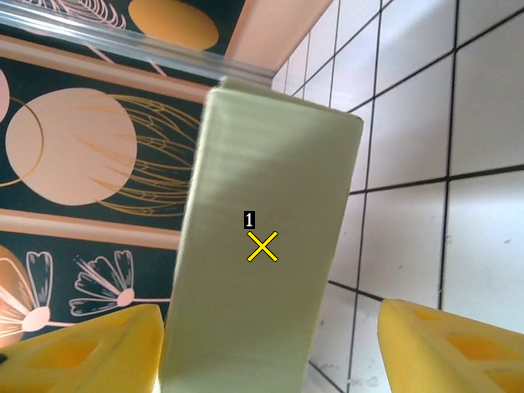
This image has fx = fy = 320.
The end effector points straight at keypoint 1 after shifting 0.2 centimetres to the left and 2.4 centimetres up.
